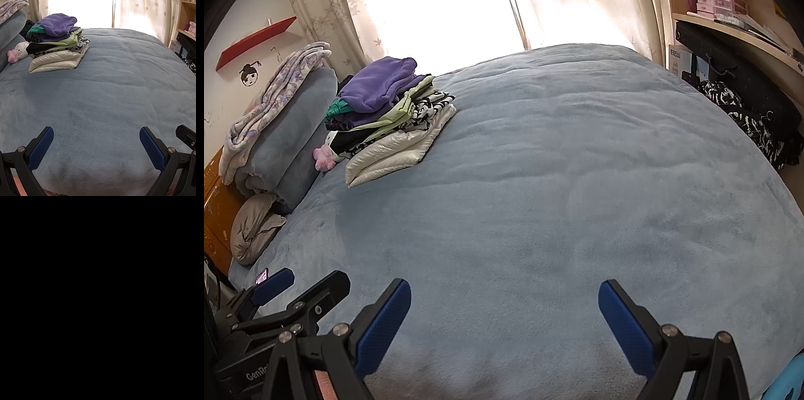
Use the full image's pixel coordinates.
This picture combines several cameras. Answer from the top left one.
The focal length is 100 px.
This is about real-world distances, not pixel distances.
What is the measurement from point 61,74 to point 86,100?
6.24 inches

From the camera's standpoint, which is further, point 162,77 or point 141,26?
point 141,26

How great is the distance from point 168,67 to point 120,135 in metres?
0.544

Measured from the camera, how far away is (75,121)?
261 mm

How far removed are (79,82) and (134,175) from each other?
1.065 ft

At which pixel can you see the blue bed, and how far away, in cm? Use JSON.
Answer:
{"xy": [113, 85], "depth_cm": 36.0}

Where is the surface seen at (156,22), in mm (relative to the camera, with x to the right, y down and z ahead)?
(709, -901, 835)

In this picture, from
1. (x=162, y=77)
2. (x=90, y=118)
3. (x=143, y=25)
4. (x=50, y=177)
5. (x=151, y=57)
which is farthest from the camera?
(x=143, y=25)

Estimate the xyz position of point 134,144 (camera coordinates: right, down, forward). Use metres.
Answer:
(0.090, 0.112, 0.222)

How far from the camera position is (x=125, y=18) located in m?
0.933

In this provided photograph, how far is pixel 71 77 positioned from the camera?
37.1 cm

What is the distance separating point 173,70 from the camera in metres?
0.493

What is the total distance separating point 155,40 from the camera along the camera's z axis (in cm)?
81.8

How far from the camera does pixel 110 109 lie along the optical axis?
296 mm

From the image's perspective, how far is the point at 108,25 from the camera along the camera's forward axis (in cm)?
103.4

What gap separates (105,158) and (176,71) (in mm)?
626

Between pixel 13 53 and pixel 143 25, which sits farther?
pixel 143 25

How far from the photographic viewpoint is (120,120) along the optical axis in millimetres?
272
